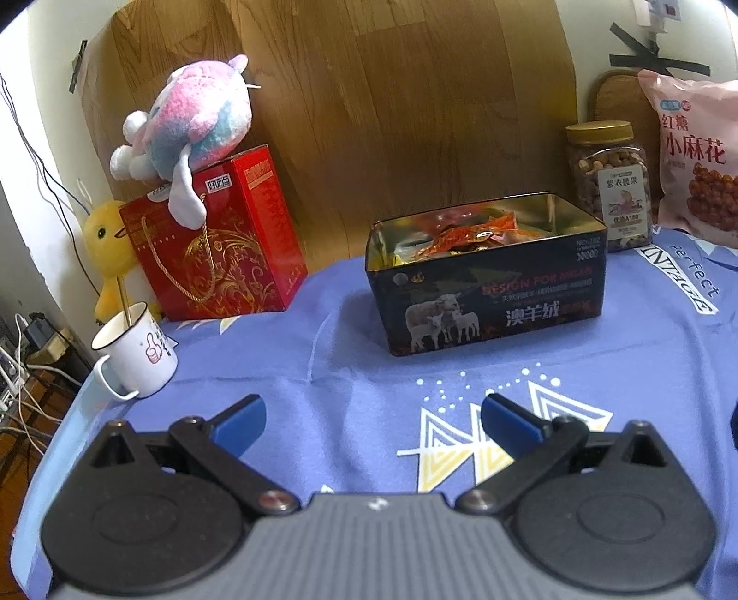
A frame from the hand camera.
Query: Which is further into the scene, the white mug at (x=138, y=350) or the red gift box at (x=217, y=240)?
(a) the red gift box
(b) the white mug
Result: a
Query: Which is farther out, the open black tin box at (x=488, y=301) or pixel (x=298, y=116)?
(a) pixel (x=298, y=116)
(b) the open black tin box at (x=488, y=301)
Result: a
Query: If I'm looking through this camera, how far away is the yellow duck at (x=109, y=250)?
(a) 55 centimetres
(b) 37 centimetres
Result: b
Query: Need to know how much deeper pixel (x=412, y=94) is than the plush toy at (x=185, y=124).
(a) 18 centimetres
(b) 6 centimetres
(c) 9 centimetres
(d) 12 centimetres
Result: c
